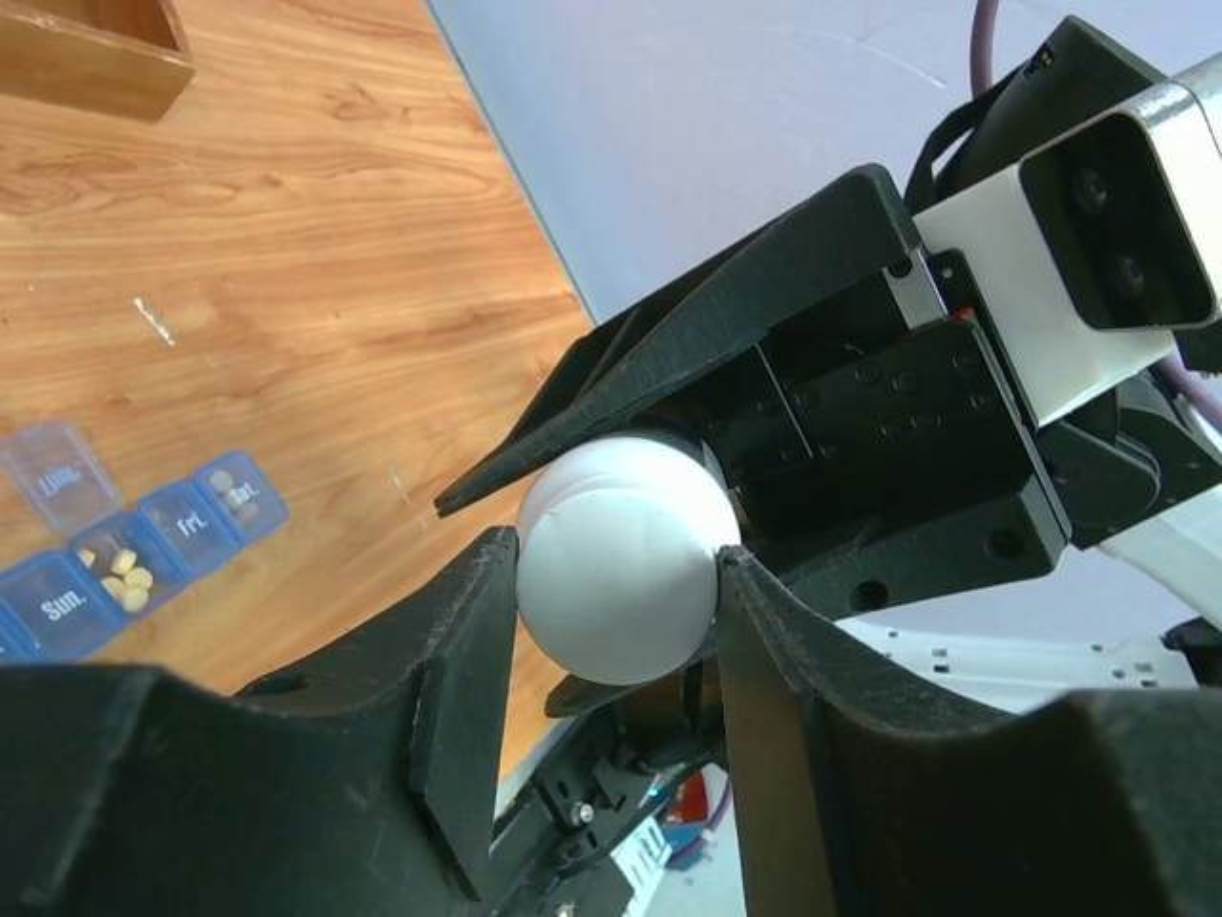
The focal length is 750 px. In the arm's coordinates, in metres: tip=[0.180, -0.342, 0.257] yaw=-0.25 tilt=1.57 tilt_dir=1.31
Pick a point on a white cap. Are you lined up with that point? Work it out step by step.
White cap: at (625, 524)
Going straight down, the gripper lands at: (619, 558)
Gap right in the picture ~ -0.009 m
Gap up in the picture ~ 0.000 m
Picture right, in the arm's axes = (cos(yaw), sin(yaw)) = (cos(-0.25), sin(-0.25)) = (0.969, -0.247)
Picture up, in the arm's axes = (-sin(yaw), cos(yaw)) = (0.247, 0.969)
Move = gap right * picture right + gap up * picture up = -0.009 * (0.969, -0.247) + 0.000 * (0.247, 0.969) = (-0.009, 0.002) m
Goal = tip + move = (0.180, -0.342) + (-0.009, 0.002) = (0.171, -0.340) m
Length of the move = sqrt((-0.009)**2 + 0.002**2) = 0.009 m
Lined up (within 0.02 m)? 0.009 < 0.02, so yes
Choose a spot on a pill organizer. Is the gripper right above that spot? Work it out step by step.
Pill organizer: at (62, 612)
Going straight down, the gripper lands at: (619, 558)
Gap right in the picture ~ -0.047 m
Gap up in the picture ~ 0.042 m, after correcting for the viewing angle (in raw pixels, the point is below the landing spot)
Picture right, in the arm's axes = (cos(yaw), sin(yaw)) = (cos(-0.25), sin(-0.25)) = (0.969, -0.247)
Picture up, in the arm's axes = (-sin(yaw), cos(yaw)) = (0.247, 0.969)
Move = gap right * picture right + gap up * picture up = -0.047 * (0.969, -0.247) + 0.042 * (0.247, 0.969) = (-0.035, 0.052) m
Goal = tip + move = (0.180, -0.342) + (-0.035, 0.052) = (0.145, -0.290) m
Length of the move = sqrt((-0.035)**2 + 0.052**2) = 0.063 m
Lined up (within 0.02 m)? 0.063 >= 0.02, so no
